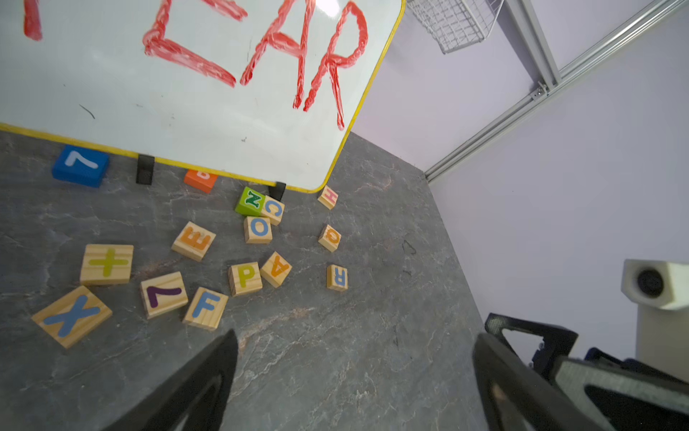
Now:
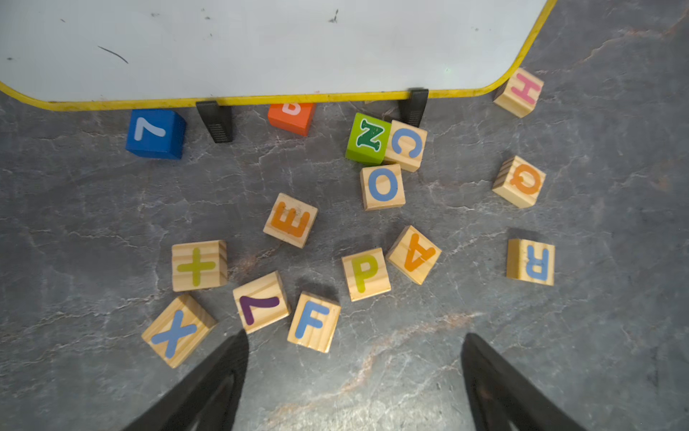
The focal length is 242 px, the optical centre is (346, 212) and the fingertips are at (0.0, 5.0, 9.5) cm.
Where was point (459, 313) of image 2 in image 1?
[302, 308]
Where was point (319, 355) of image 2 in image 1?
[206, 337]
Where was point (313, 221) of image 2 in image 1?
[211, 243]
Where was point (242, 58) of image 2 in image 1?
[183, 141]
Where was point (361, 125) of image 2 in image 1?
[248, 193]
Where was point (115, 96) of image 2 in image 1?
[59, 132]
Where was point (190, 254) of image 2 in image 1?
[104, 252]
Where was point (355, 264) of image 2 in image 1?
[240, 270]
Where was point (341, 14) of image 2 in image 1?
[248, 139]
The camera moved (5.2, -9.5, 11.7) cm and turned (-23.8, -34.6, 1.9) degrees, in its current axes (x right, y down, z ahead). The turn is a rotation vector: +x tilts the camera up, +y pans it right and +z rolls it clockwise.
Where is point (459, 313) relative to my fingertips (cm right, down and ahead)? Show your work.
Same point in image 1: (302, 308)
Lens distortion: small
Without the rotation = (302, 308) rotated by (23.8, 34.6, -1.9) degrees = (457, 202)
Shift in y = 202 − 313 = -111 px
Pixels from centre = 202 − 212 = -10 px
Depth = (focal length × move down − pixels from centre × move ahead) ÷ shift = (242 × (-9.5) − (-10) × 11.7) ÷ (-111) = (-2299 − (-117)) ÷ (-111) = -2182 ÷ (-111) = 19.7 cm
Right of the camera ≈ 9.1 cm
Down from the camera ≈ 7.7 cm
Offset = (right, down, depth) − fingertips = (9.1, 7.7, 19.7) − (0.0, 5.0, 9.5) = (9.1, 2.7, 10.2) cm
Would the fingertips close on that exact spot? no
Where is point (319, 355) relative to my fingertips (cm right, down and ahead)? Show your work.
Same point in image 1: (206, 337)
Lens distortion: small
Without the rotation = (206, 337) rotated by (23.8, 34.6, -1.9) degrees = (374, 218)
Shift in y = 218 − 355 = -137 px
Pixels from centre = 218 − 212 = 6 px
Depth = (focal length × move down − pixels from centre × move ahead) ÷ shift = (242 × (-9.5) − 6 × 11.7) ÷ (-137) = (-2299 − 70.2) ÷ (-137) = -2369.2 ÷ (-137) = 17.3 cm
Right of the camera ≈ -2.0 cm
Down from the camera ≈ 9.6 cm
Offset = (right, down, depth) − fingertips = (-2.0, 9.6, 17.3) − (0.0, 5.0, 9.5) = (-2.0, 4.6, 7.8) cm
Would the fingertips close on that exact spot? no
